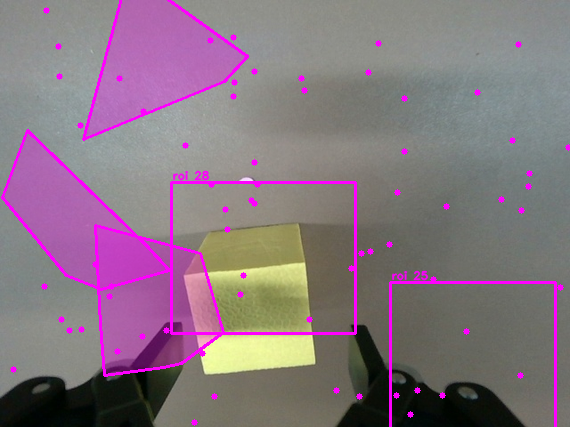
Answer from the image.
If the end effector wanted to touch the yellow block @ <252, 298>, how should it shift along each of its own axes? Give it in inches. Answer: 0.3 inches to the left; 0.8 inches up; 0.4 inches forward
